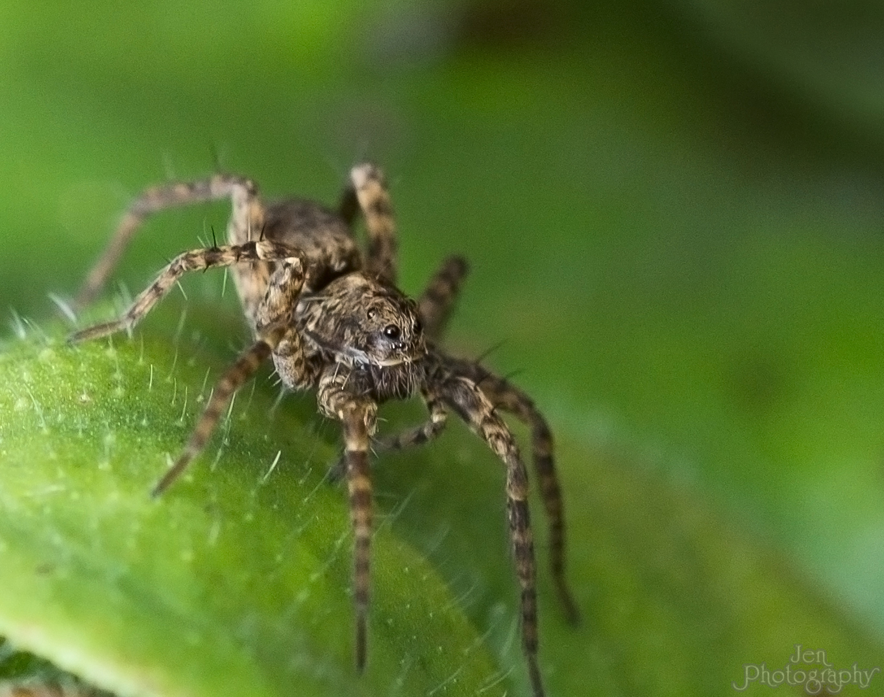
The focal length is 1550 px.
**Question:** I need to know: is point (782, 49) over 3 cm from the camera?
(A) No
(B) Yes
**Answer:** (B) Yes

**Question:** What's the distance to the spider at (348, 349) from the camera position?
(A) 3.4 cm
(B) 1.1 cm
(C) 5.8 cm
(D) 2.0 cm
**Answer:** (A) 3.4 cm

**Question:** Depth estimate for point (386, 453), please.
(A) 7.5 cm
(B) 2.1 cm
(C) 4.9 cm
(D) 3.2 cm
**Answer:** (D) 3.2 cm

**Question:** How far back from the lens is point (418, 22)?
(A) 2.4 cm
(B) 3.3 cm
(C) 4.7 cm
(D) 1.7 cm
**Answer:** (C) 4.7 cm

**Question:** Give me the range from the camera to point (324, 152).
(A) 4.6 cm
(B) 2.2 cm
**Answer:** (A) 4.6 cm

